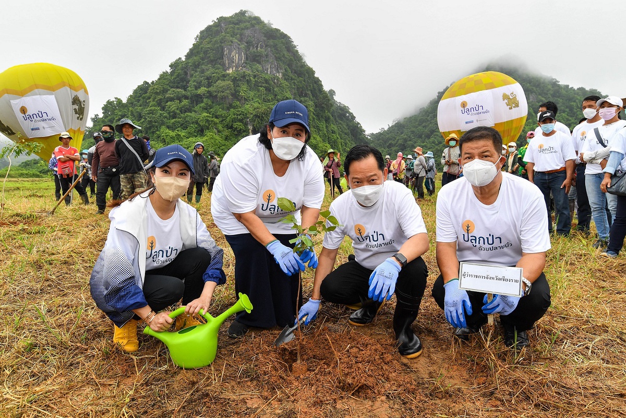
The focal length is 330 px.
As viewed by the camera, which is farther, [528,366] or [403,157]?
[403,157]

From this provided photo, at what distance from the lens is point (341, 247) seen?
4.47m

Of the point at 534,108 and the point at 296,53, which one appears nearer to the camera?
the point at 534,108

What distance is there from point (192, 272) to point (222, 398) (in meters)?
0.88

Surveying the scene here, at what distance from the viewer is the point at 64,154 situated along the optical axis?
673cm

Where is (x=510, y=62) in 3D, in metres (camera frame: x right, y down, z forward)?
(39.04, -28.99, 64.81)

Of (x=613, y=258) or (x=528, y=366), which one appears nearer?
(x=528, y=366)

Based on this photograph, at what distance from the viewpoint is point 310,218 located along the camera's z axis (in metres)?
2.44

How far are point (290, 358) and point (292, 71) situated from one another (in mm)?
68682

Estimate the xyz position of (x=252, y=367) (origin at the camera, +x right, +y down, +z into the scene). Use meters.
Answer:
(-0.36, 0.95, 1.97)

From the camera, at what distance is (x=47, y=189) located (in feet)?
53.9

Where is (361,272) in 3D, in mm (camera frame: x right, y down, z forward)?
(357, 463, 2402)

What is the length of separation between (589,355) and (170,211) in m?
2.82

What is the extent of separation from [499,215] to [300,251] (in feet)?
4.18

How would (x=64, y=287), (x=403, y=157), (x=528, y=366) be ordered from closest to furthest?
1. (x=528, y=366)
2. (x=64, y=287)
3. (x=403, y=157)

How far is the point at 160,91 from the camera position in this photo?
148 feet

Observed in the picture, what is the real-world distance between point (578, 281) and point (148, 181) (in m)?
3.94

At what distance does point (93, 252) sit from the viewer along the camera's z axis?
12.7ft

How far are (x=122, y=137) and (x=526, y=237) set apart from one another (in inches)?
244

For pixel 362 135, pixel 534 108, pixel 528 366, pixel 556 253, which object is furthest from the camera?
pixel 362 135

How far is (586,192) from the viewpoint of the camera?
4.39 meters

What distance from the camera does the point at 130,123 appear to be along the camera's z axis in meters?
5.75

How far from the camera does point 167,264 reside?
7.64 ft
